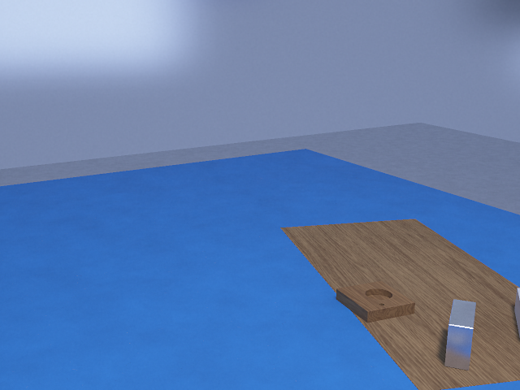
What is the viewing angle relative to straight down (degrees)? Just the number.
74
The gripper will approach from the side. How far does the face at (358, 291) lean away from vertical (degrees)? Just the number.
90
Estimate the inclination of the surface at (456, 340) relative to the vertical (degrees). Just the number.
0
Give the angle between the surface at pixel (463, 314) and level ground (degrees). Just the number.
0
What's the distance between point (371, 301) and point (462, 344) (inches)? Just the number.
5
